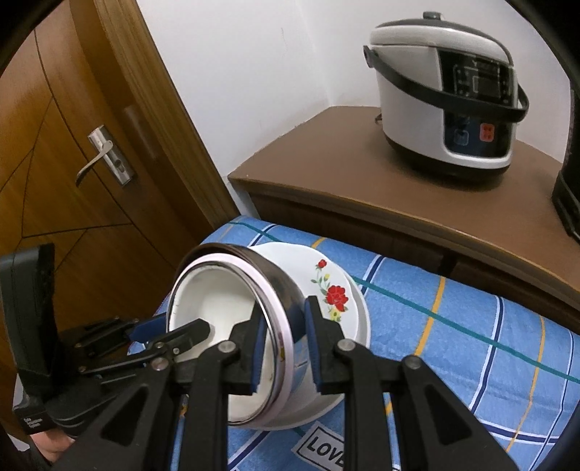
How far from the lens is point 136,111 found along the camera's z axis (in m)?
0.219

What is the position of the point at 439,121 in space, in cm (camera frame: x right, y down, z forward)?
(15.1, -12.1, 14.8)

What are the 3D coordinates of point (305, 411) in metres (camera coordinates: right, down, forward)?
(0.018, 0.135, 0.145)

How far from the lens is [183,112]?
0.837 feet

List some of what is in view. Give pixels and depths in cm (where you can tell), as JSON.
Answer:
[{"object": "flowered plate", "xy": [337, 290], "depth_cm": 19.3}, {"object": "cloth", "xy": [453, 326], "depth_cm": 15.8}, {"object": "brown cabinet", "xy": [326, 174], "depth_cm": 31.4}, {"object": "white rice cooker", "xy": [446, 98]}, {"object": "metal handle", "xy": [102, 156], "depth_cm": 31.6}]

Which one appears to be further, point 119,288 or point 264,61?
point 119,288

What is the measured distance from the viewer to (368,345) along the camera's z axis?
172mm

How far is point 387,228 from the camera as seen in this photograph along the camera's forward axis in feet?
0.797

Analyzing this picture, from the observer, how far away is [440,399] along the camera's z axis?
0.045 m

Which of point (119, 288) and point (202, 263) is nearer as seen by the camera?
point (202, 263)

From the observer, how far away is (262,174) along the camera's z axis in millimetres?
361

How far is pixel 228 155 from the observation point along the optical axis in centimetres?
34.7

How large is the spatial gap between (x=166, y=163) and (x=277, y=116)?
237mm

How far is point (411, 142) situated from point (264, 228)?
239mm

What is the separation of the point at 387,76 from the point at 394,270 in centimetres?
22.0

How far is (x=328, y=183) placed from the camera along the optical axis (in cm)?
29.5

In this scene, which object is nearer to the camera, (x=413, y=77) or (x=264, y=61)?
(x=413, y=77)

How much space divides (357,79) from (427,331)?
552 millimetres
